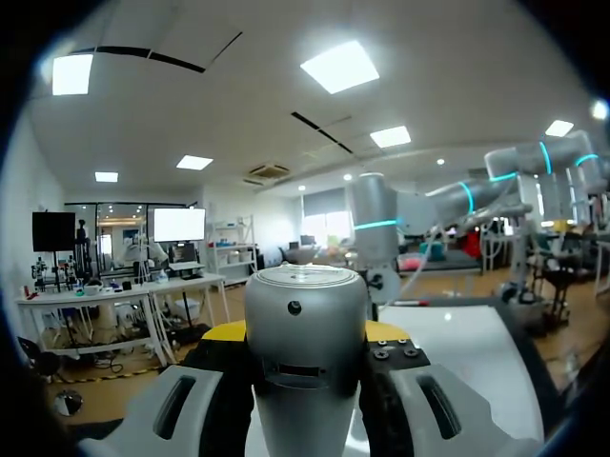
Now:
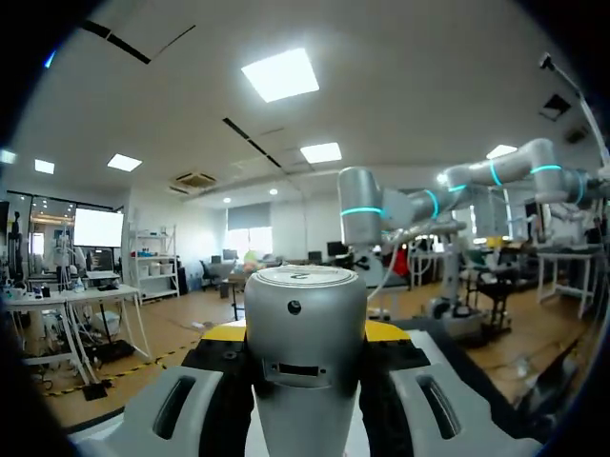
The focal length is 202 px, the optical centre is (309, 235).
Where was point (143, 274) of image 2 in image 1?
[222, 263]
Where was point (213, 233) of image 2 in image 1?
[290, 220]
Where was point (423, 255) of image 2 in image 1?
[494, 238]
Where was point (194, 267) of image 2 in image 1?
[273, 253]
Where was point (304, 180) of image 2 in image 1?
[376, 164]
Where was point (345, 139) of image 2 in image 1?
[412, 122]
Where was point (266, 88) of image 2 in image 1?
[328, 80]
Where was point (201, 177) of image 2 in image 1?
[275, 168]
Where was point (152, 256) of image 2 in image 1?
[231, 245]
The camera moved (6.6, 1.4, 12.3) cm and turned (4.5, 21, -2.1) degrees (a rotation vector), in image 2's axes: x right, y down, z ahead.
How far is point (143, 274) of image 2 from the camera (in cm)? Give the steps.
Match in image 1: (222, 263)
Lens distortion: too large to triangulate
Estimated depth ≈ 315.5 cm
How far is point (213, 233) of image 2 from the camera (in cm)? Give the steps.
Match in image 1: (290, 220)
Lens distortion: too large to triangulate
Estimated depth ≈ 570.6 cm
